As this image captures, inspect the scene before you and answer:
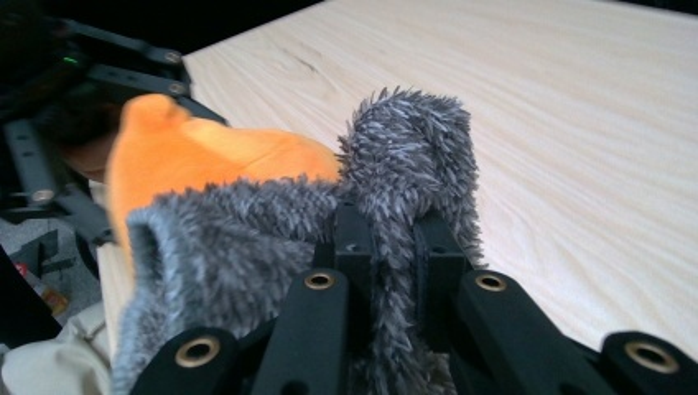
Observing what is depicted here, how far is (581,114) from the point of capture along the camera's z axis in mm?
294

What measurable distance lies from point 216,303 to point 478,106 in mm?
303

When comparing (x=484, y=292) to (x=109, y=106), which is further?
(x=109, y=106)

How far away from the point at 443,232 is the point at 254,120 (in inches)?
12.67

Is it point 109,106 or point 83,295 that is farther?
point 83,295

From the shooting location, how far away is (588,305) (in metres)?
0.189

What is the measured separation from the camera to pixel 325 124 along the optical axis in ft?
1.123

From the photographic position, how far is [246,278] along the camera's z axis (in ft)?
0.281

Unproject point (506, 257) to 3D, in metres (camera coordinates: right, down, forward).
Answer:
(0.095, 0.036, 0.215)

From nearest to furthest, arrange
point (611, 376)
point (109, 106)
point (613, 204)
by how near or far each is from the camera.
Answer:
1. point (611, 376)
2. point (109, 106)
3. point (613, 204)

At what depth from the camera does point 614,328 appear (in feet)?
0.586

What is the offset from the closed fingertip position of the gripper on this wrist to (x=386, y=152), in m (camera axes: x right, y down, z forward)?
(0.001, -0.018, -0.021)

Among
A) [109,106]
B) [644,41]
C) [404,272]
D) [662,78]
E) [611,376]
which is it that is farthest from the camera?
[644,41]

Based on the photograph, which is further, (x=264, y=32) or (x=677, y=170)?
(x=264, y=32)

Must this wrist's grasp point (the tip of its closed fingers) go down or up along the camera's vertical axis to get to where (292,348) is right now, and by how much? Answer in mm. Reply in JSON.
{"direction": "down", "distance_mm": 16}

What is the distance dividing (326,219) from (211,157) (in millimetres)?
64

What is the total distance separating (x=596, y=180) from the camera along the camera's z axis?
24.5cm

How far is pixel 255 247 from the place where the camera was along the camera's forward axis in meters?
0.090

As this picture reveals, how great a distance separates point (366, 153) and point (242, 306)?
4.8 cm

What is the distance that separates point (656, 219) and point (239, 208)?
249 mm

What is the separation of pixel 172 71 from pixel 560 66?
34.6 cm

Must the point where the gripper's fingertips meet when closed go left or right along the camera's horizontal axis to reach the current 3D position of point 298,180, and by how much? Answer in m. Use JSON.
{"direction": "left", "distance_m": 0.024}

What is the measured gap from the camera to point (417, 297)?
0.081 meters

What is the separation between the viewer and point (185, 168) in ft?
0.423

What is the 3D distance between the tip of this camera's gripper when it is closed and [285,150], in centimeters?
5.3

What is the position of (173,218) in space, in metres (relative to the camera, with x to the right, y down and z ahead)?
(-0.044, 0.005, 0.090)

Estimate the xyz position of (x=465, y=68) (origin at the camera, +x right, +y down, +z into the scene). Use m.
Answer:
(0.122, -0.135, 0.373)
